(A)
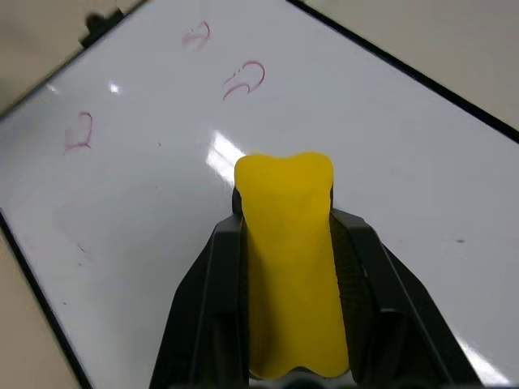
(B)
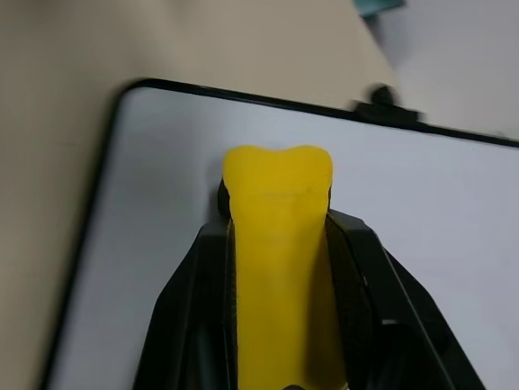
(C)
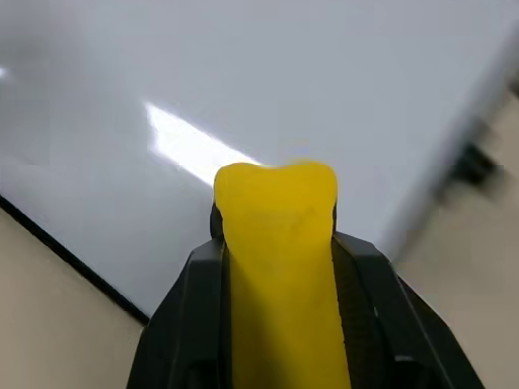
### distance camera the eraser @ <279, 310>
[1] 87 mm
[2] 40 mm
1

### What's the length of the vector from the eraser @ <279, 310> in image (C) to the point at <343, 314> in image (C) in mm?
13 mm

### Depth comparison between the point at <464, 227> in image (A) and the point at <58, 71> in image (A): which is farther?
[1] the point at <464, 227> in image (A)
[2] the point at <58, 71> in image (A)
2

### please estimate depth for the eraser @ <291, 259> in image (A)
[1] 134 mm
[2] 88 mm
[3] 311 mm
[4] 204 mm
2

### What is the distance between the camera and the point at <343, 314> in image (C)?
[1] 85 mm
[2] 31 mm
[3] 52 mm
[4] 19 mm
1

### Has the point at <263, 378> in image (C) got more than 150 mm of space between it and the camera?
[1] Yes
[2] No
2

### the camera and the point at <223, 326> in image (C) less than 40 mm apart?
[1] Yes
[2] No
2

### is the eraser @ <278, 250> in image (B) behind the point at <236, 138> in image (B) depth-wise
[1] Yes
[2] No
2

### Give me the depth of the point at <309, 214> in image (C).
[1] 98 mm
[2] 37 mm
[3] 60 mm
1

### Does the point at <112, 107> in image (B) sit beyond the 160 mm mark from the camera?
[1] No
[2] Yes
1

